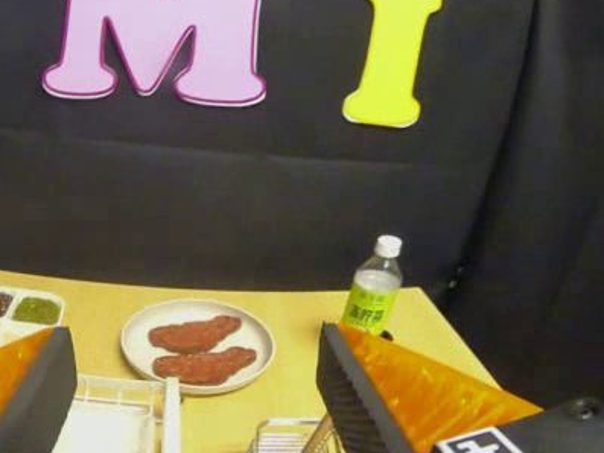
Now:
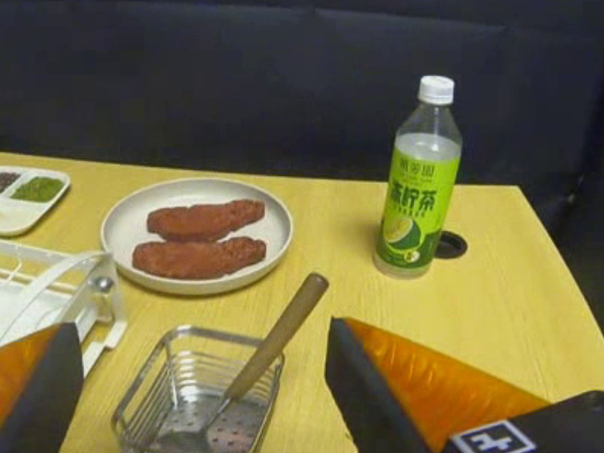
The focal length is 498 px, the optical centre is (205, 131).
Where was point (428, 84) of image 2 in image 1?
[382, 242]
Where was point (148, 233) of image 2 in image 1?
[154, 347]
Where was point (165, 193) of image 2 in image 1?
[158, 313]
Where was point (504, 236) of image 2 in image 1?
[416, 326]
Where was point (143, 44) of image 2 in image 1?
[116, 176]
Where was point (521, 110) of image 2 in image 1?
[418, 226]
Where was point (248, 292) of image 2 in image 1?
[248, 389]
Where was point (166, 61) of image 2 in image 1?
[136, 192]
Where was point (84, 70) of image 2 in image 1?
[57, 195]
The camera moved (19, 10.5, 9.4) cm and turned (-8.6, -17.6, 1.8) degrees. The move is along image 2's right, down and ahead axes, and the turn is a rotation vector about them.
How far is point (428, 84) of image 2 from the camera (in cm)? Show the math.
Match in image 1: (382, 242)
Lens distortion: too large to triangulate
Estimated depth ≈ 37.1 cm
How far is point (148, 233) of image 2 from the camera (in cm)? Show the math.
Match in image 1: (154, 347)
Lens distortion: too large to triangulate
Estimated depth ≈ 51.7 cm
